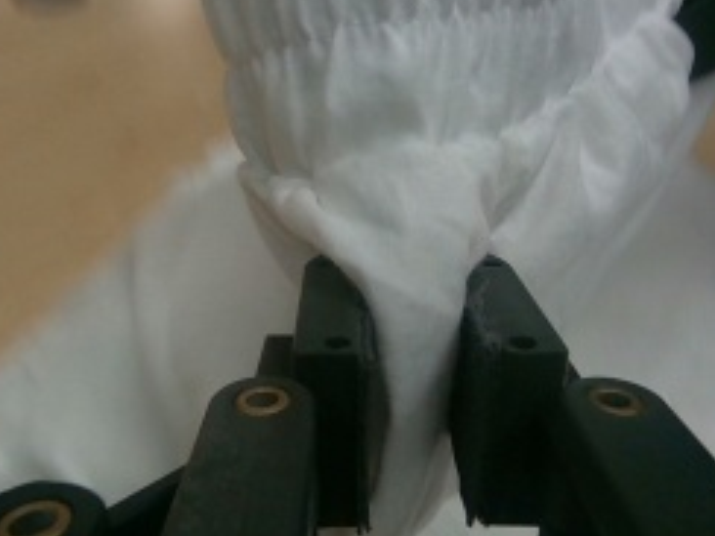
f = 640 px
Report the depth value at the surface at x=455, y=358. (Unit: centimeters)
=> It's 9 cm away.
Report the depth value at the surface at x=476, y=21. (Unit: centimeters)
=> It's 10 cm away.
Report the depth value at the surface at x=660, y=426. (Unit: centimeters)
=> It's 7 cm away.
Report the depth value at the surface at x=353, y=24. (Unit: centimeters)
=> It's 9 cm away.
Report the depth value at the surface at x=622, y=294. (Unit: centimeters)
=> It's 27 cm away.
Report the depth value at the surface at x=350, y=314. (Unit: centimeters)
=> It's 8 cm away.
